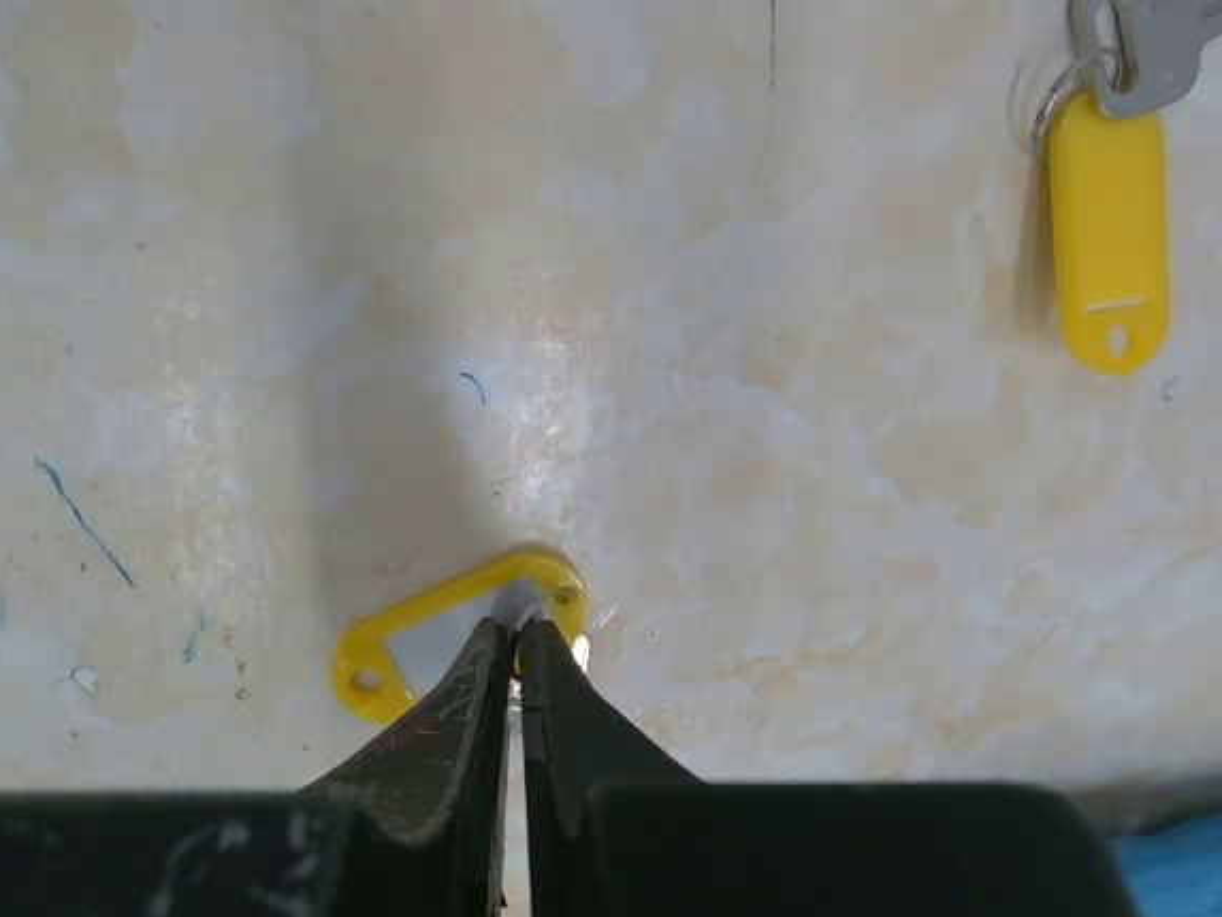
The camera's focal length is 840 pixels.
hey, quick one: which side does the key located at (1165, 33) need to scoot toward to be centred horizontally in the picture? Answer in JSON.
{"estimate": "left"}
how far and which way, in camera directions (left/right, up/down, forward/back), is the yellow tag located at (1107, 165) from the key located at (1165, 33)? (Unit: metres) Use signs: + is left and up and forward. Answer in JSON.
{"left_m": 0.01, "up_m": -0.02, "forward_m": 0.00}
